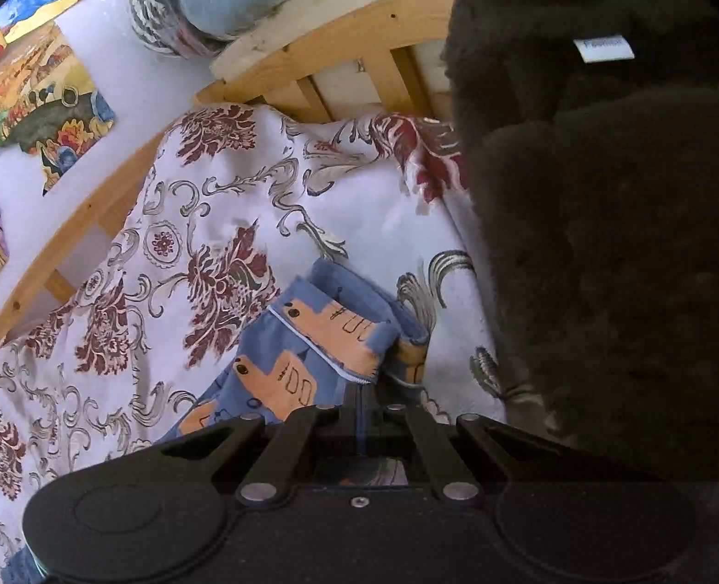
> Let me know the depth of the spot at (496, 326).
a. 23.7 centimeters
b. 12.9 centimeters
b
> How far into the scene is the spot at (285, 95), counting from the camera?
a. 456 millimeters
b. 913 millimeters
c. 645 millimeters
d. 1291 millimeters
a
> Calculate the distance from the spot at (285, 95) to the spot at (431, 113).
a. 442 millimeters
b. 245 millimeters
b
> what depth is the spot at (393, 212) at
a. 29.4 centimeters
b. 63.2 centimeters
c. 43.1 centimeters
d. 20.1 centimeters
d
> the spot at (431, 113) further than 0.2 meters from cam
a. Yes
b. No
a
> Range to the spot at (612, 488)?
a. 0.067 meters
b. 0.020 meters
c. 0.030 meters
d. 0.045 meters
d
